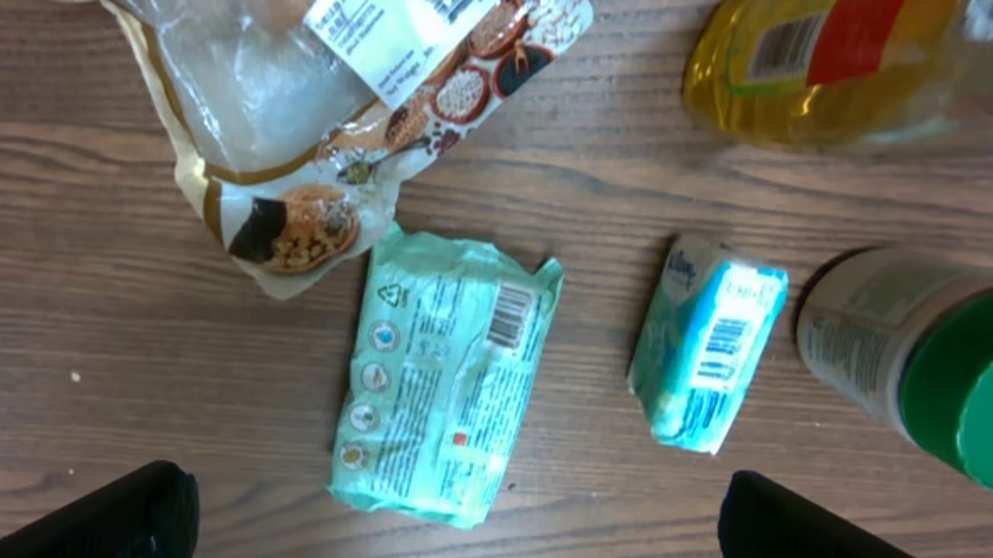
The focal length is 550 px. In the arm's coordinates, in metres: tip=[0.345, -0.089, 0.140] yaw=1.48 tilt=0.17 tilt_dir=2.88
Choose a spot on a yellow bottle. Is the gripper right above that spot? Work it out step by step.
Yellow bottle: at (830, 71)
Going straight down, the gripper lands at: (443, 295)
Error right in the image ≈ 0.096 m
Error up in the image ≈ 0.076 m
Image right, in the arm's axes = (cos(yaw), sin(yaw)) = (cos(1.48), sin(1.48)) = (0.091, 0.996)
Image up, in the arm's axes = (-sin(yaw), cos(yaw)) = (-0.996, 0.091)
Move = error right × image right + error up × image up = 0.096 × (0.091, 0.996) + 0.076 × (-0.996, 0.091) = (-0.067, 0.103) m
Goal = tip + move = (0.345, -0.089) + (-0.067, 0.103) = (0.278, 0.014) m
Length of the move = √((-0.067)² + 0.103²) = 0.123 m
Lined up (within 0.02 m)? 0.123 ≥ 0.02, so no
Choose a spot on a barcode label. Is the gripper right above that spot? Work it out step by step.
Barcode label: at (514, 306)
Going straight down, the gripper lands at: (443, 295)
Error right in the image ≈ 0.029 m
Error up in the image ≈ -0.005 m
Image right, in the arm's axes = (cos(yaw), sin(yaw)) = (cos(1.48), sin(1.48)) = (0.091, 0.996)
Image up, in the arm's axes = (-sin(yaw), cos(yaw)) = (-0.996, 0.091)
Move = error right × image right + error up × image up = 0.029 × (0.091, 0.996) + (-0.005) × (-0.996, 0.091) = (0.008, 0.028) m
Goal = tip + move = (0.345, -0.089) + (0.008, 0.028) = (0.353, -0.061) m
Length of the move = √(0.008² + 0.028²) = 0.029 m
Lined up (within 0.02 m)? 0.029 ≥ 0.02, so no
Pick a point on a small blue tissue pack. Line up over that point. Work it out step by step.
Small blue tissue pack: at (720, 291)
Going straight down, the gripper lands at: (443, 295)
Error right in the image ≈ 0.095 m
Error up in the image ≈ 0.010 m
Image right, in the arm's axes = (cos(yaw), sin(yaw)) = (cos(1.48), sin(1.48)) = (0.091, 0.996)
Image up, in the arm's axes = (-sin(yaw), cos(yaw)) = (-0.996, 0.091)
Move = error right × image right + error up × image up = 0.095 × (0.091, 0.996) + 0.010 × (-0.996, 0.091) = (-0.001, 0.096) m
Goal = tip + move = (0.345, -0.089) + (-0.001, 0.096) = (0.344, 0.007) m
Length of the move = √((-0.001)² + 0.096²) = 0.096 m
Lined up before moving (within 0.02 m)? 0.096 ≥ 0.02, so no
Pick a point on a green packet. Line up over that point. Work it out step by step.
Green packet: at (458, 310)
Going straight down, the gripper lands at: (443, 295)
Error right in the image ≈ 0.006 m
Error up in the image ≈ -0.007 m
Image right, in the arm's axes = (cos(yaw), sin(yaw)) = (cos(1.48), sin(1.48)) = (0.091, 0.996)
Image up, in the arm's axes = (-sin(yaw), cos(yaw)) = (-0.996, 0.091)
Move = error right × image right + error up × image up = 0.006 × (0.091, 0.996) + (-0.007) × (-0.996, 0.091) = (0.008, 0.005) m
Goal = tip + move = (0.345, -0.089) + (0.008, 0.005) = (0.353, -0.084) m
Length of the move = √(0.008² + 0.005²) = 0.009 m
Lined up before moving (within 0.02 m)? 0.009 < 0.02, so yes
